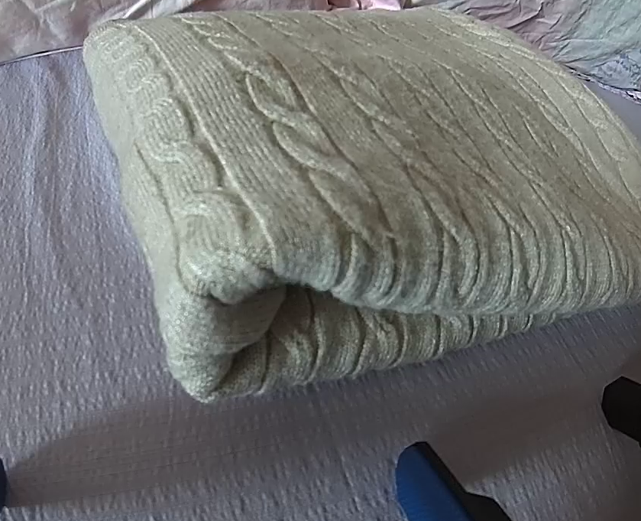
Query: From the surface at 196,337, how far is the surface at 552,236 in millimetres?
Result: 100
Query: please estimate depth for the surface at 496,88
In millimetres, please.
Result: 174
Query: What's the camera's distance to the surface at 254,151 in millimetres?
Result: 97
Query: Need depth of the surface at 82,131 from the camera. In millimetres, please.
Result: 182
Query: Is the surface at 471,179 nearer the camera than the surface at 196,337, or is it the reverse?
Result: surface at 196,337
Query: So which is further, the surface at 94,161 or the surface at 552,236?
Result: surface at 94,161
